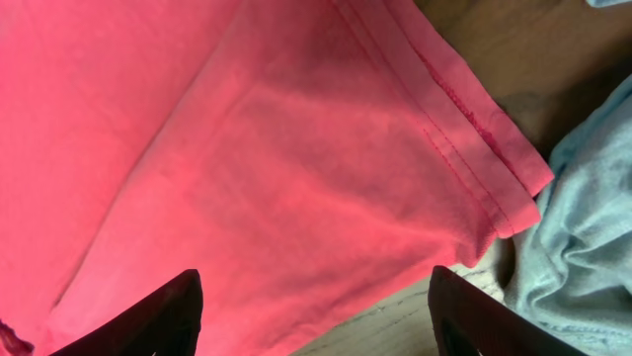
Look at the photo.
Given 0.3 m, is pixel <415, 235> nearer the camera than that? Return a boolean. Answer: True
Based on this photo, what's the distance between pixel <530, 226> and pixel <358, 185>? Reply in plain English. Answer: Best guess: 0.080 m.
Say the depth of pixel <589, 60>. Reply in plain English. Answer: Roughly 0.134 m from the viewpoint.
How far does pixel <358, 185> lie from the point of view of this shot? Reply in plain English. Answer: I'd estimate 0.170 m.
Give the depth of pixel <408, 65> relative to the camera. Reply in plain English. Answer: Pixel <408, 65> sits about 0.150 m away.
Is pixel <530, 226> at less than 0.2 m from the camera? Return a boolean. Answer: True
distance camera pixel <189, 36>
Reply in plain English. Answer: Maybe 0.177 m.
